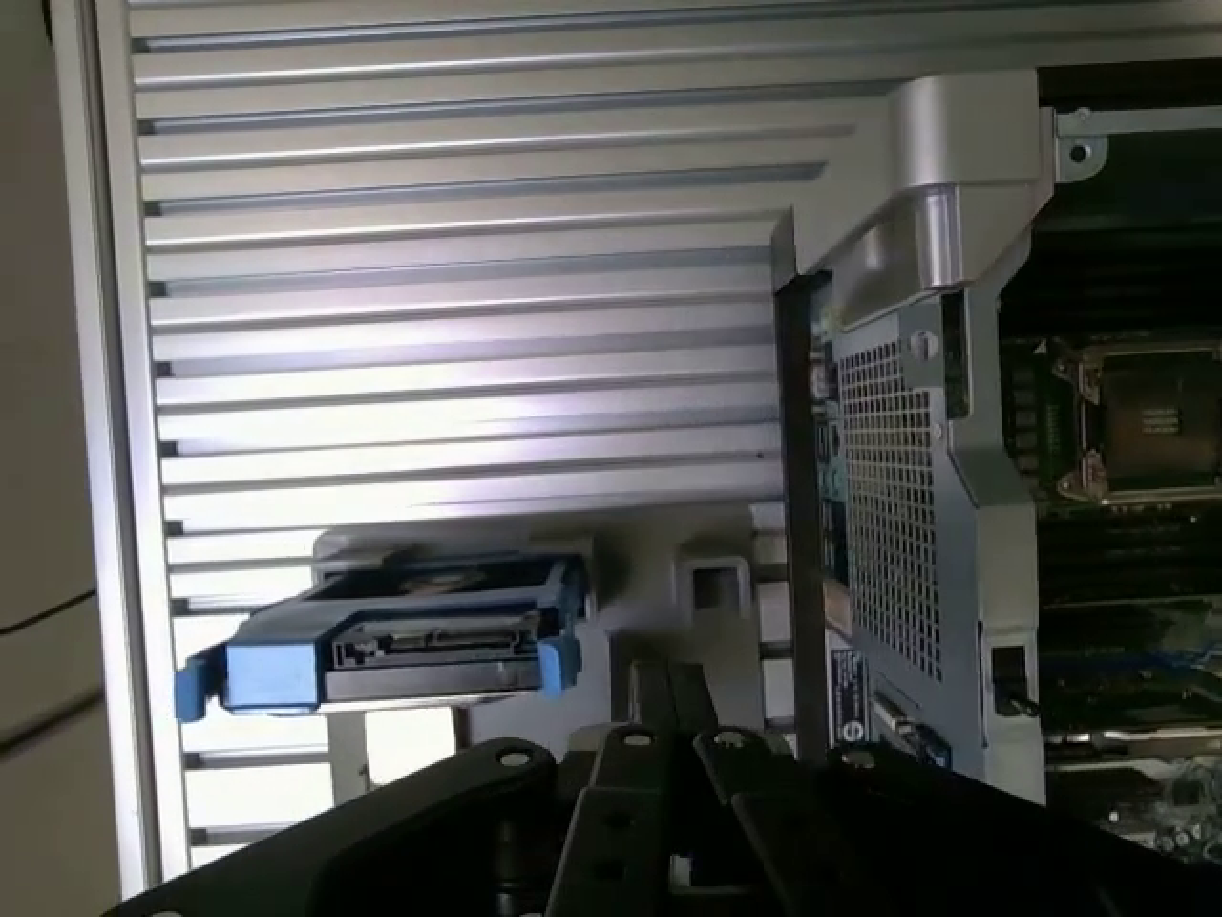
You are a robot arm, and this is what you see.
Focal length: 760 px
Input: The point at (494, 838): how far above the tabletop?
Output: ~27.4 cm
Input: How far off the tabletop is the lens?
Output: ~37.5 cm
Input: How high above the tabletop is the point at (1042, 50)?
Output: ~0.0 cm
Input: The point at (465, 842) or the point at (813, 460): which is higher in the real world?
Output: The point at (465, 842)
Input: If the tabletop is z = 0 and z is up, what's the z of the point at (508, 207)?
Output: ~0.0 cm
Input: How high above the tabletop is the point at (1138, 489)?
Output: ~1.8 cm
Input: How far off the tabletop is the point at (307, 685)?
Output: ~15.6 cm
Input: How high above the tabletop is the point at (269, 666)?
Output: ~15.7 cm
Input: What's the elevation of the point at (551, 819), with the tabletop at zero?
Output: ~26.8 cm
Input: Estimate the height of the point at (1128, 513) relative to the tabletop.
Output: ~1.9 cm
